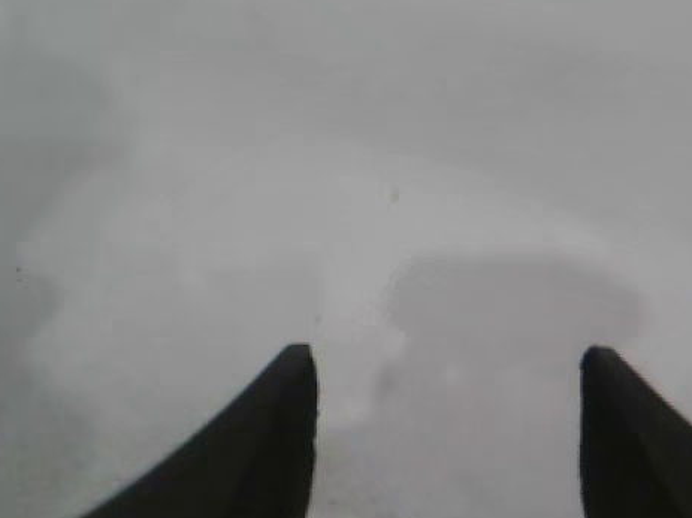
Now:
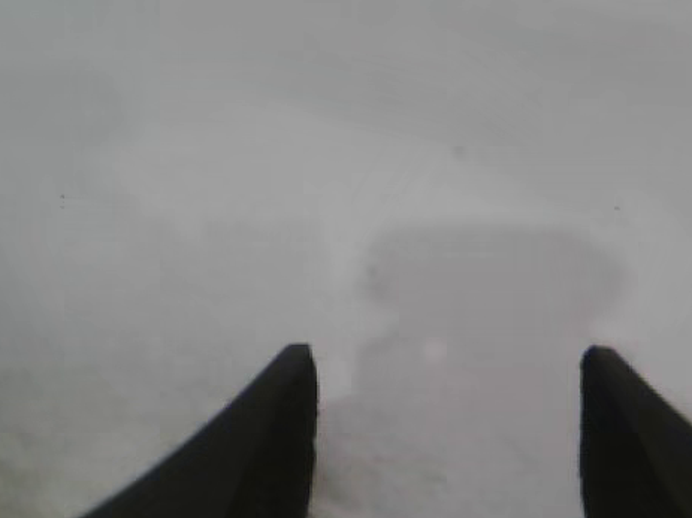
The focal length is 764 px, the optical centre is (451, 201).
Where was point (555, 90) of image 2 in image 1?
[477, 133]
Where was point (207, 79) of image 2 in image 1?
[147, 156]
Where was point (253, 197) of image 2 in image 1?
[197, 264]
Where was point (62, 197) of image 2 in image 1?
[15, 282]
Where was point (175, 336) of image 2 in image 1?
[129, 406]
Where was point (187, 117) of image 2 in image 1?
[130, 193]
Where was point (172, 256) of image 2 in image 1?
[123, 327]
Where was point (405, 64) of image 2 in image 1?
[334, 123]
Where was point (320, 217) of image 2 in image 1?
[262, 276]
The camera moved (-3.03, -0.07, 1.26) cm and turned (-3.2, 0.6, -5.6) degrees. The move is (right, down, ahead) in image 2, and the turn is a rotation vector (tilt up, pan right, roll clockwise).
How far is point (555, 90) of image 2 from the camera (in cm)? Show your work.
In image 1: (477, 133)
Lens distortion: small
Corrected for the turn = (477, 133) rotated by (3.2, -0.6, 5.6) degrees = (478, 92)
Disparity in x = 478 - 555 = -77 px
Pixels from centre = 478 - 451 = 27 px
Depth = (focal length * move right - pixels from centre * move ahead) / disparity = (764 * (-3.03) - 27 * 1.26) / (-77) = (-2314.92 - 34.02) / (-77) = -2348.94 / (-77) = 30.5 cm
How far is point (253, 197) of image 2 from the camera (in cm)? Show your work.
In image 1: (197, 264)
Lens distortion: small
Corrected for the turn = (197, 264) rotated by (3.2, -0.6, 5.6) degrees = (186, 196)
Disparity in x = 186 - 253 = -67 px
Pixels from centre = 186 - 451 = -265 px
Depth = (focal length * move right - pixels from centre * move ahead) / disparity = (764 * (-3.03) - (-265) * 1.26) / (-67) = (-2314.92 - (-333.9)) / (-67) = -1981.02 / (-67) = 29.6 cm
